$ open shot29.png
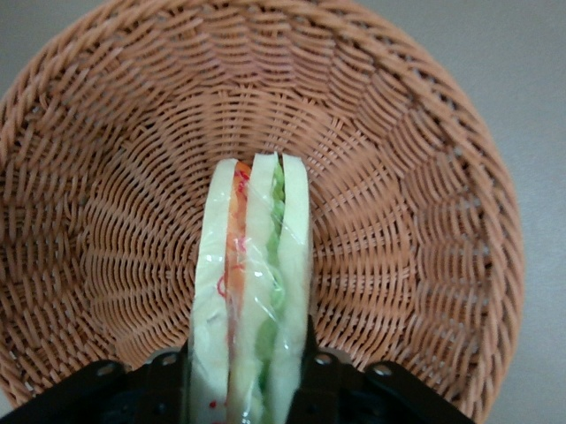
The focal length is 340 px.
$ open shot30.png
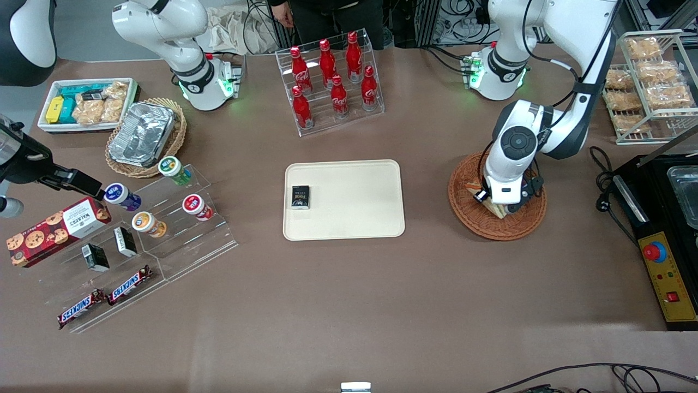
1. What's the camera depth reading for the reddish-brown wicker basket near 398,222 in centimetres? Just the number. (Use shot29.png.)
19.4
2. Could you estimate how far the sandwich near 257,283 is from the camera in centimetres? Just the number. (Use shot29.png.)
12.9
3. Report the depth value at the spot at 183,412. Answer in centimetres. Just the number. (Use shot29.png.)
9.3
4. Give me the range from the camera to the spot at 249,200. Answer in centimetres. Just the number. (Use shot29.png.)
14.3
